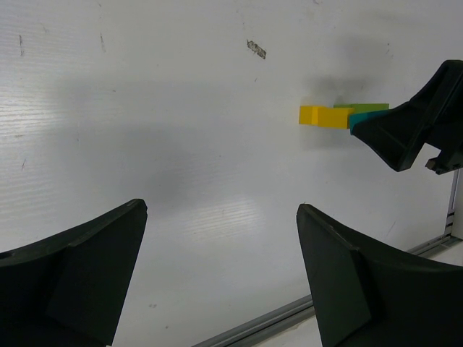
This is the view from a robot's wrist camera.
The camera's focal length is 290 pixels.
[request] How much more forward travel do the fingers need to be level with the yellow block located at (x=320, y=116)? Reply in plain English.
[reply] Projected onto the approach axis, the distance from the fingertips to the yellow block located at (x=320, y=116) comes to 8.7 in.
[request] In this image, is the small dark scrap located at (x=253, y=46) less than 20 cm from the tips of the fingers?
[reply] no
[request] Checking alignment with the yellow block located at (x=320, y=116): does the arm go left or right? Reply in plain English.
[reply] The side of the gripper that the yellow block located at (x=320, y=116) is on is the right.
